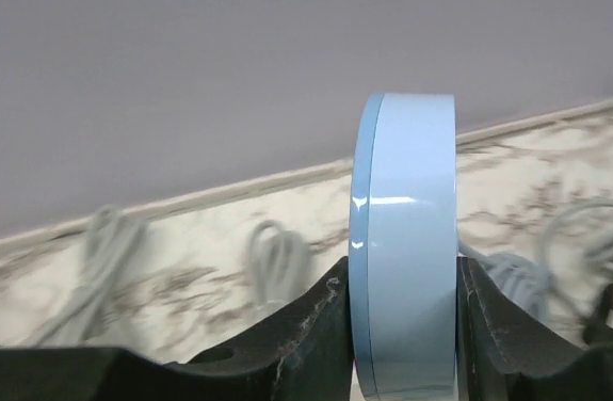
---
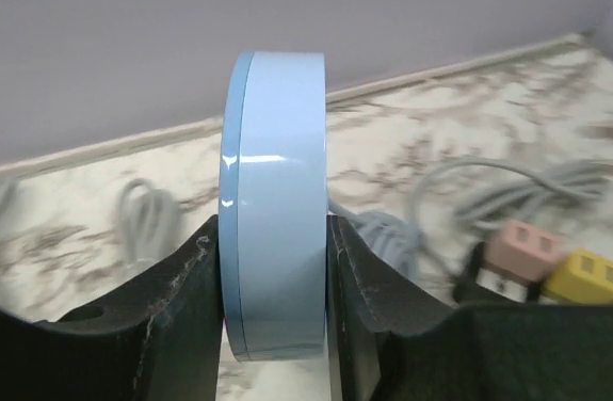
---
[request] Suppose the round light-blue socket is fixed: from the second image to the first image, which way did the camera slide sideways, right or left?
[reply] Left
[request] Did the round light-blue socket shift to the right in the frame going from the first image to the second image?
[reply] No
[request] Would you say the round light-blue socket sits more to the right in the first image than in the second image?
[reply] Yes
